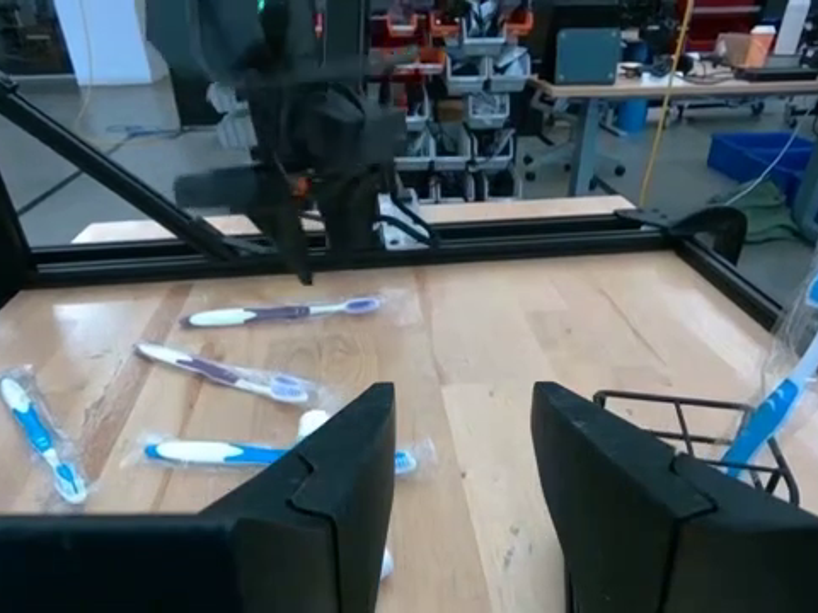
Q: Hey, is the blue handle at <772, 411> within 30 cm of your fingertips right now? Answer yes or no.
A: yes
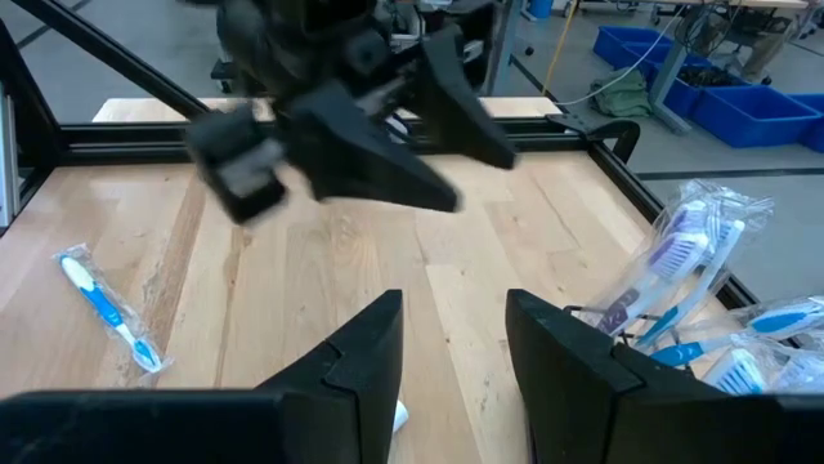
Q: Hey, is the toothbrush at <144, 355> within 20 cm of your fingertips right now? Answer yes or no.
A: no
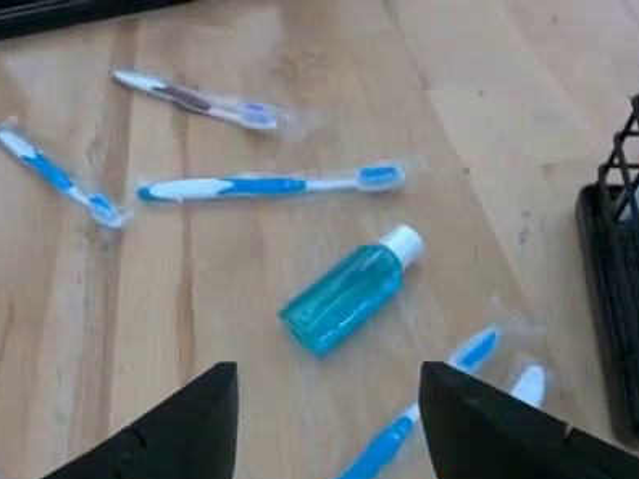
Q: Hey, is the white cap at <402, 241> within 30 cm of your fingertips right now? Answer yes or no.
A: yes
